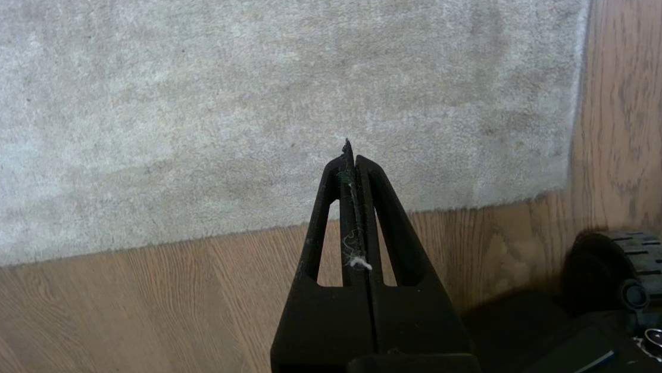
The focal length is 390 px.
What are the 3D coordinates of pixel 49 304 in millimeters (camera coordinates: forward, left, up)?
(578, 437, -183)

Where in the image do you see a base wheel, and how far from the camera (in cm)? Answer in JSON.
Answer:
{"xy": [635, 265], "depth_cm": 41.9}

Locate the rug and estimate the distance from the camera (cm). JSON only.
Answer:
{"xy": [235, 87], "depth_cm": 43.6}

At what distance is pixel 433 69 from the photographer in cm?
42.6

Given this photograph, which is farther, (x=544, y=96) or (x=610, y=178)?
(x=610, y=178)

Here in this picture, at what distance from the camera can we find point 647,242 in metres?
0.44

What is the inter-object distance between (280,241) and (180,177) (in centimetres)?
15.4

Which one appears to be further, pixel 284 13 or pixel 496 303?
pixel 496 303

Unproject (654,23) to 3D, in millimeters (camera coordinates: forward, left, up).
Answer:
(420, -346, 174)

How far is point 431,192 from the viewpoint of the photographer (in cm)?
47.6

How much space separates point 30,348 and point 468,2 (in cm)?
81.4

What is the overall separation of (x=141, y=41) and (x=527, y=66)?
1.384 feet

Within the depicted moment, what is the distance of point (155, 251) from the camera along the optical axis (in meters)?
0.54

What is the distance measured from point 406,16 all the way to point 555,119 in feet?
0.68

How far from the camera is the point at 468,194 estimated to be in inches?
18.57

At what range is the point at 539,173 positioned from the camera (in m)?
0.46

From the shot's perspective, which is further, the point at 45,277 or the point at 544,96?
the point at 45,277

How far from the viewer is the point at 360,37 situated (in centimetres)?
41.3

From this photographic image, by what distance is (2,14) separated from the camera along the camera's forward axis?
0.40 metres
